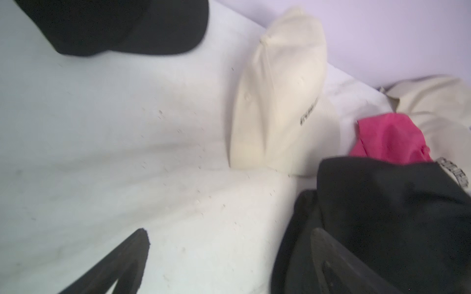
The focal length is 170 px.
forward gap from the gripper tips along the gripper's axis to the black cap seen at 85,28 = 5 inches
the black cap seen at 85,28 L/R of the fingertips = Left
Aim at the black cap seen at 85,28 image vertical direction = Up
